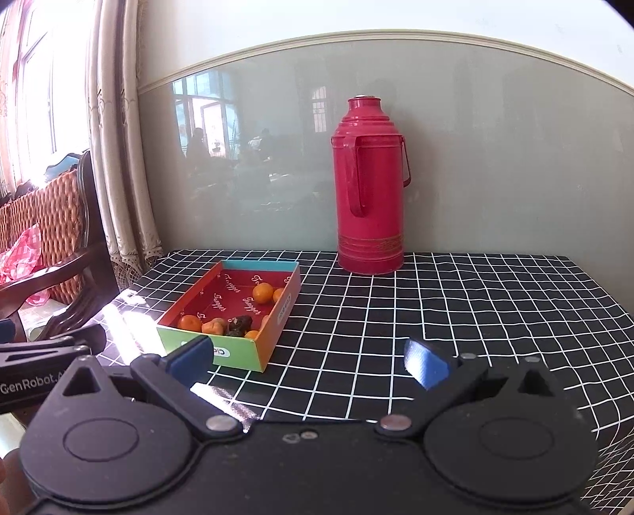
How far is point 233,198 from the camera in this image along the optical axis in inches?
30.54

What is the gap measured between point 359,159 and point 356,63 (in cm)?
28.5

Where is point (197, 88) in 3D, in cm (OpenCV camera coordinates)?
(-31.6, -50.4, 67.0)

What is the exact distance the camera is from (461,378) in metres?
0.072

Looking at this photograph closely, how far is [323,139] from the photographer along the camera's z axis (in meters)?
0.659

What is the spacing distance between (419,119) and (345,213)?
29.4 cm

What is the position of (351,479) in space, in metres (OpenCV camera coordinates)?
(0.007, 0.036, 0.041)

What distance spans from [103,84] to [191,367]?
2.936 feet

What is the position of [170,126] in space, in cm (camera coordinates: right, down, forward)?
(-41.2, -42.2, 73.1)

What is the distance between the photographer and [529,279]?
1.680 ft

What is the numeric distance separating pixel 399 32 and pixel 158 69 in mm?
697

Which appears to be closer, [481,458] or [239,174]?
[481,458]

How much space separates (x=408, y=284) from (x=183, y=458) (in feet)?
1.836

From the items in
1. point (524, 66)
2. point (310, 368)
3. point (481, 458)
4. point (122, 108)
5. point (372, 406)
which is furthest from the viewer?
point (122, 108)

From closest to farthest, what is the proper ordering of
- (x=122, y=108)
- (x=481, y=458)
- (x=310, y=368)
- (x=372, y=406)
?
(x=481, y=458), (x=372, y=406), (x=310, y=368), (x=122, y=108)

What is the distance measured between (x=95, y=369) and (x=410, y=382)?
345mm

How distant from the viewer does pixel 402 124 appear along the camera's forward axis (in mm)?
599

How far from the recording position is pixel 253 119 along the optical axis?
26.65 inches

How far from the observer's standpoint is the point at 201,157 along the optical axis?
74.9 cm

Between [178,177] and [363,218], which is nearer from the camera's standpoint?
[363,218]

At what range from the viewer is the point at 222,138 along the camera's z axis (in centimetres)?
71.5

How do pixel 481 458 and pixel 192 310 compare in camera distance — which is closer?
pixel 481 458

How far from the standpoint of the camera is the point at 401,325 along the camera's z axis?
1.455ft
